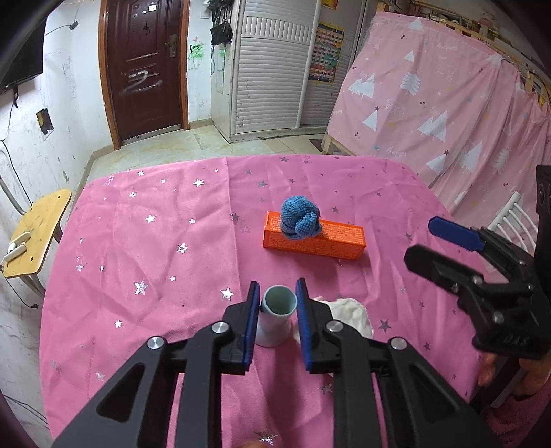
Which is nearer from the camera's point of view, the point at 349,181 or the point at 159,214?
the point at 159,214

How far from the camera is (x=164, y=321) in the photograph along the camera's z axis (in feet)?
0.43

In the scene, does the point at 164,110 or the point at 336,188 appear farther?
the point at 164,110

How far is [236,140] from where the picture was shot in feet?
6.05

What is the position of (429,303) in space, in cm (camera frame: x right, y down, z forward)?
(15.6, 6.9, 16.6)

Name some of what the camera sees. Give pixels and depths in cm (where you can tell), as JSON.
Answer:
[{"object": "orange box", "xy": [314, 239]}, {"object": "small pale tube", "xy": [277, 318], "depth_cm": 10.8}, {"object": "crumpled white wad", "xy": [351, 315], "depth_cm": 12.6}, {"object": "pink starred tablecloth", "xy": [155, 241], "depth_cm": 17.5}, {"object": "blue knitted ball", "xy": [300, 222], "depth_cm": 15.1}]

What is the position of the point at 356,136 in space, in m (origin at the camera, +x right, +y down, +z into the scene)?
(0.594, -0.733, 1.374)

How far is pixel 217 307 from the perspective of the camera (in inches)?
5.76

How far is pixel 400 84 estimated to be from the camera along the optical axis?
95.4 centimetres

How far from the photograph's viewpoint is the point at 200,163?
261mm

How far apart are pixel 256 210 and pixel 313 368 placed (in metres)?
0.17

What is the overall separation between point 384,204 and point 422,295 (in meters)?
0.14

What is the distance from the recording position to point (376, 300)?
0.17 meters

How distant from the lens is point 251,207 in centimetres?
21.9

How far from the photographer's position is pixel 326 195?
25.0cm

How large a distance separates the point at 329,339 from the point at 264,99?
2.01 m

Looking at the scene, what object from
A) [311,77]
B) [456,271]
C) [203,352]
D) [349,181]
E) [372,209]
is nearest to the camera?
[203,352]

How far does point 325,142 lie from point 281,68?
0.80 metres
